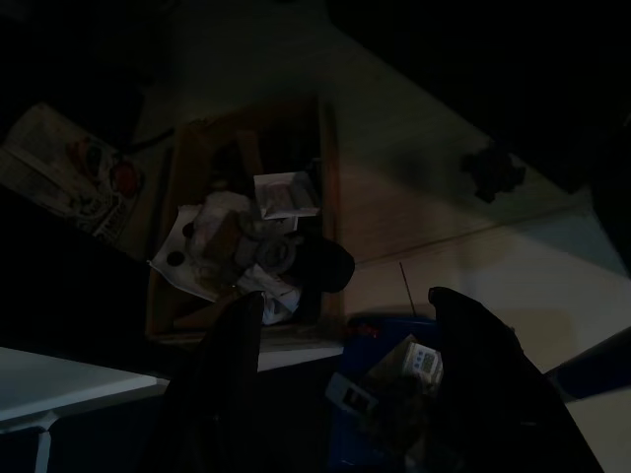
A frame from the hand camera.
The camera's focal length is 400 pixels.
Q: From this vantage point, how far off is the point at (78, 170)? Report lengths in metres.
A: 0.861
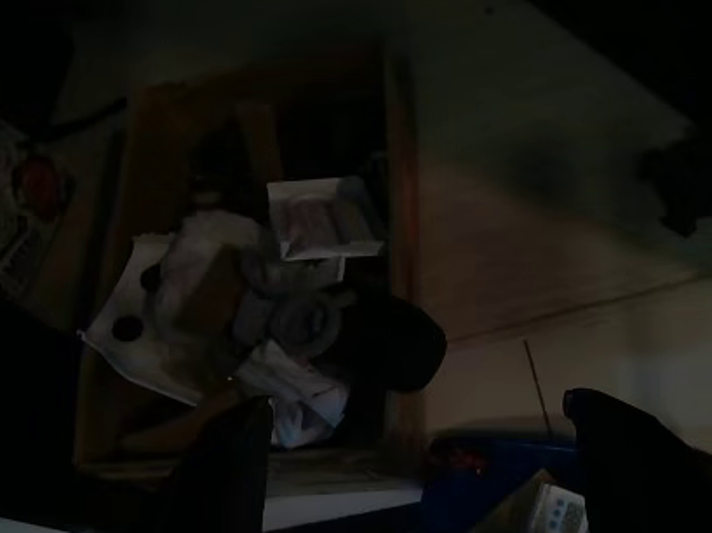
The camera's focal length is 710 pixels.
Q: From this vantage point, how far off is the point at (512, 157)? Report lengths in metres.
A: 0.811
